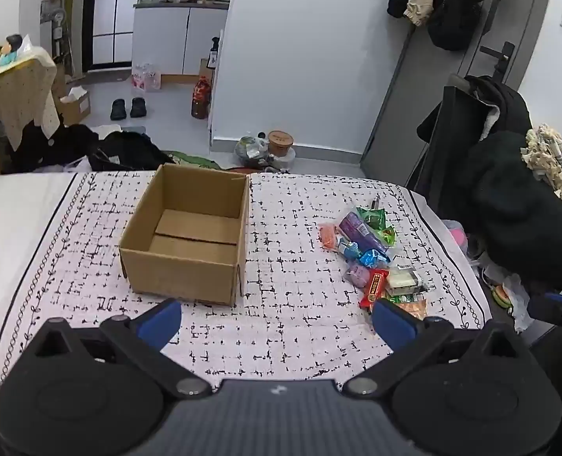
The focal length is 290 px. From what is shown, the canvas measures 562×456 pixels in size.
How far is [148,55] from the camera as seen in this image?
2013mm

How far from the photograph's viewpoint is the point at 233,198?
0.504 m

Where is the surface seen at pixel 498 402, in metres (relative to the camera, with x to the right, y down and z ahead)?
(0.047, 0.038, 0.041)

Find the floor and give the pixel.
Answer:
[169,124]

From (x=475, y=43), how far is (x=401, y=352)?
52.35 inches

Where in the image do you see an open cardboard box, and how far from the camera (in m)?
(187, 240), 0.469 m

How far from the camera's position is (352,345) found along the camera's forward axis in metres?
0.375

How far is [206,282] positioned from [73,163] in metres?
1.124

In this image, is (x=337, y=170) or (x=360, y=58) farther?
(x=337, y=170)

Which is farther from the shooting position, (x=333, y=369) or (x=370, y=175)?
(x=370, y=175)

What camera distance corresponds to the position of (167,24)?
1859 millimetres

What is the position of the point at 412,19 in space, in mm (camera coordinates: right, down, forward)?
(570, -908, 932)

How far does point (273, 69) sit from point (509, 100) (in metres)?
1.093

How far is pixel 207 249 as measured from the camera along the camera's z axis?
46.5cm

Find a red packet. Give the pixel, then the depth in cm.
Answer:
(373, 288), 44.3 cm

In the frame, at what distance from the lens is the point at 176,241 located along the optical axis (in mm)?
463

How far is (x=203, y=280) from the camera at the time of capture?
1.140ft

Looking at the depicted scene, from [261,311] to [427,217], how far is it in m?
0.453

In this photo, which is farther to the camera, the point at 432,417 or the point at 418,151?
the point at 418,151

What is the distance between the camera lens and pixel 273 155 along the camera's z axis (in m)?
1.476

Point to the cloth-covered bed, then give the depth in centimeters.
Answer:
(293, 213), 57.3 centimeters
